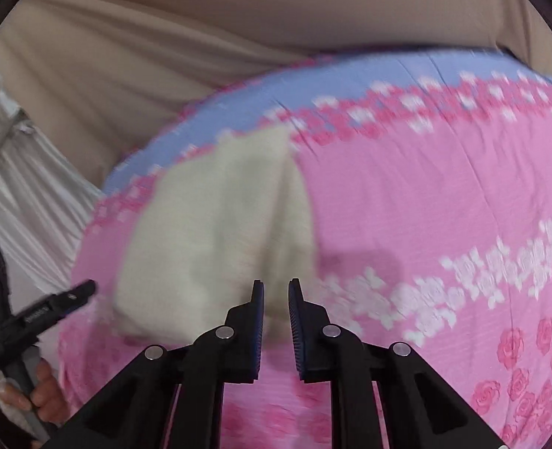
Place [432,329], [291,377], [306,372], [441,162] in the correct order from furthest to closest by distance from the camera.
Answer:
[441,162]
[291,377]
[432,329]
[306,372]

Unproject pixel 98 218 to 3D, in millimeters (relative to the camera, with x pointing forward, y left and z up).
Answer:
(510, 504, 21)

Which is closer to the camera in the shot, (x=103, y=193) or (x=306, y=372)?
(x=306, y=372)

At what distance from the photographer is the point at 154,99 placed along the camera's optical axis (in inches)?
20.26

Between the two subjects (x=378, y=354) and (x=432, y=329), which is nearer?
(x=378, y=354)

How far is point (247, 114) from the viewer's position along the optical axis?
403 millimetres

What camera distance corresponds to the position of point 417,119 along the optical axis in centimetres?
24.9

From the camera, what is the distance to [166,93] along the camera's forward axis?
0.512 meters

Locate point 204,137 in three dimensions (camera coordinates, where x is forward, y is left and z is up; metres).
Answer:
(0.428, 0.144, 0.177)

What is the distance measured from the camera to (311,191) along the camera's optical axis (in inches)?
10.23

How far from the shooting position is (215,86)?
0.539 m

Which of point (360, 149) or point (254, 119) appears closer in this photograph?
point (360, 149)

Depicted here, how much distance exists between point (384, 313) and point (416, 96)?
31.9 cm

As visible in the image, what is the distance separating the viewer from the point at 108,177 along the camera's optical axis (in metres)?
0.613

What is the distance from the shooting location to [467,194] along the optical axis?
0.588ft

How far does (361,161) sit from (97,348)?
0.527 meters

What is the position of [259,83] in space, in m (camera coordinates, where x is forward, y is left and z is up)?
(0.481, 0.040, 0.342)

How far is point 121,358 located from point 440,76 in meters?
0.707

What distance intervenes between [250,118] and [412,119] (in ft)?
0.917

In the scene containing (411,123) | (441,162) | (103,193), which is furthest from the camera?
(103,193)

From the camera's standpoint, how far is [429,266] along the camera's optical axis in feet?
0.551

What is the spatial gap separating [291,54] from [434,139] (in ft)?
1.341

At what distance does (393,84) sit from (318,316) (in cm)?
38.6
